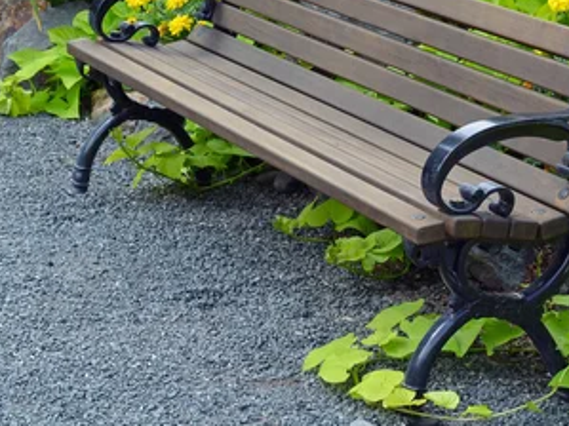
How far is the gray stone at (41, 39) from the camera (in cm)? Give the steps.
Opposite edges: (1, 71), (84, 1)
Actual size ≈ 43.0 cm
Size in pixels = √((84 - 1)² + (71 - 1)²) = 109 px
Focal length ≈ 1440 px
Distance = focal length × actual size / size in pixels = 1440 × 43.0 / 109 = 568.1 cm
